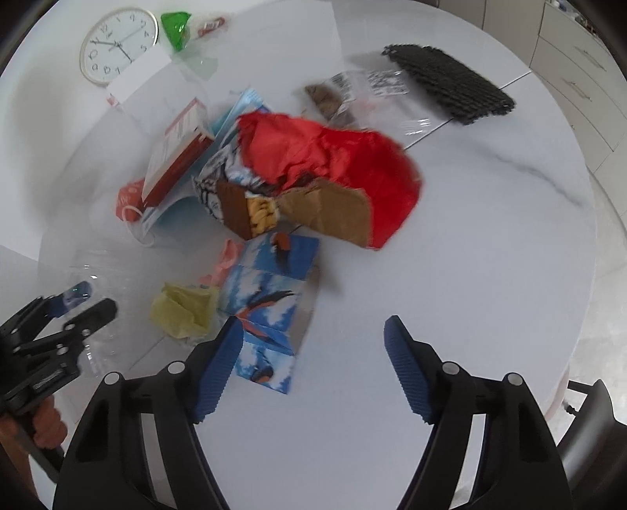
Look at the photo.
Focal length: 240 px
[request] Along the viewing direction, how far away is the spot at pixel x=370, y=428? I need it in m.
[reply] around 0.124 m
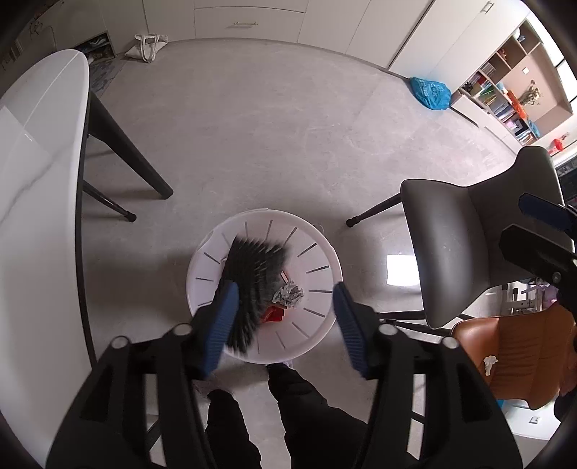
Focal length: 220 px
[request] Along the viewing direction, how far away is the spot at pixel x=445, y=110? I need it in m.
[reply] around 1.475 m
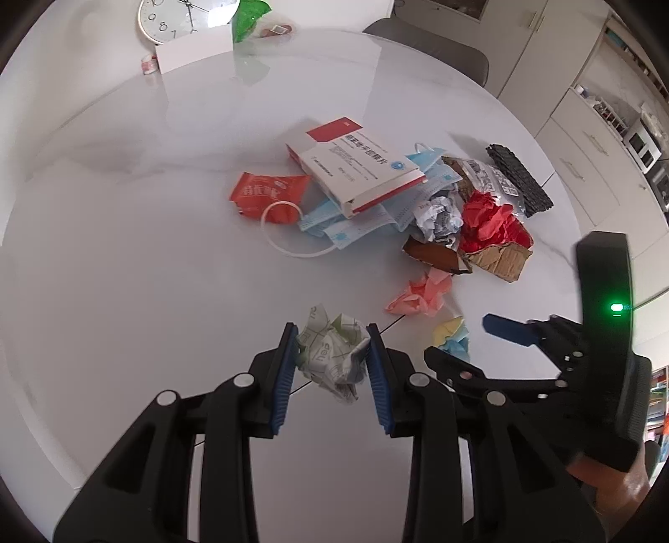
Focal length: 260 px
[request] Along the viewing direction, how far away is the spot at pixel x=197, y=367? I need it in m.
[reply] around 0.175 m
